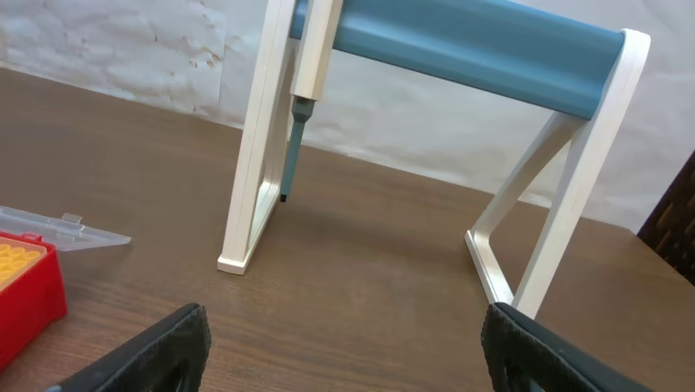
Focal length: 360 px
Q: distance from camera to point (527,85)? Reply in plain English.
A: That's 28.3 cm.
Q: How far is point (611,64) from where the picture was taken? Reply in plain English.
A: 27.9 cm or so.
Q: Guess how far point (79,235) is from the lens. Reply in plain English.
A: 32.3 cm.
Q: Compare the depth of point (561,314) and point (556,45); which is closer to the camera? Reply in plain English.
A: Should be point (556,45).
Q: Point (197,42) — depth? Reply in plain English.
A: Close to 55.5 cm.
Q: What distance separates point (226,27) from the camera? Reply in plain English.
A: Looks like 54.4 cm.
